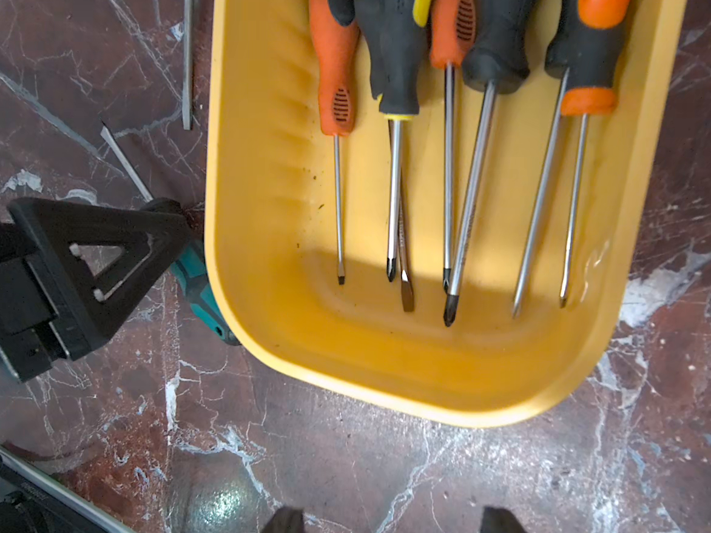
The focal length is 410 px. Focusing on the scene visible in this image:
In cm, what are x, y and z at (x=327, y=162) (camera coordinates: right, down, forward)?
(-1.4, -5.2, 22.7)

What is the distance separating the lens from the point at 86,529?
343mm

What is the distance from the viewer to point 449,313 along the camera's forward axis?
19.0 centimetres

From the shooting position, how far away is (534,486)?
0.19 meters

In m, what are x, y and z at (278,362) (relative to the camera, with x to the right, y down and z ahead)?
(-0.032, 0.038, 0.174)

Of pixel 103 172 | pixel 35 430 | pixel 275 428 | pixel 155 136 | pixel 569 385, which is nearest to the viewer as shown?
pixel 569 385

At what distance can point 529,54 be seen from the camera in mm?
182

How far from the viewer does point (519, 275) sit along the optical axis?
18.6 cm

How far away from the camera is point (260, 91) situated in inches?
7.75

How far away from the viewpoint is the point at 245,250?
0.652 ft

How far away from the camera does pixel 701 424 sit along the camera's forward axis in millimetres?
161

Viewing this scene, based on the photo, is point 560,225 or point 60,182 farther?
point 60,182

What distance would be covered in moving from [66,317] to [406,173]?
0.17 meters

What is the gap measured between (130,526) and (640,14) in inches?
17.07

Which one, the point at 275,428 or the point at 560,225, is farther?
the point at 275,428

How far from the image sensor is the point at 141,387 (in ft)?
1.03

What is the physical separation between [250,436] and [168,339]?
0.09 meters

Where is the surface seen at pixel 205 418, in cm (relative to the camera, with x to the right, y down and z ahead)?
(-10.3, 9.9, 28.8)

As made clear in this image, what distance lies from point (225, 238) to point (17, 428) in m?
0.35

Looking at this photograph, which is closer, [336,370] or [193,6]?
[336,370]

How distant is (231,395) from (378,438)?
106mm

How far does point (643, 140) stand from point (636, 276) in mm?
79

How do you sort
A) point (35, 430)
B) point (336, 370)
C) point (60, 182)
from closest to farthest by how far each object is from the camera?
point (336, 370), point (60, 182), point (35, 430)
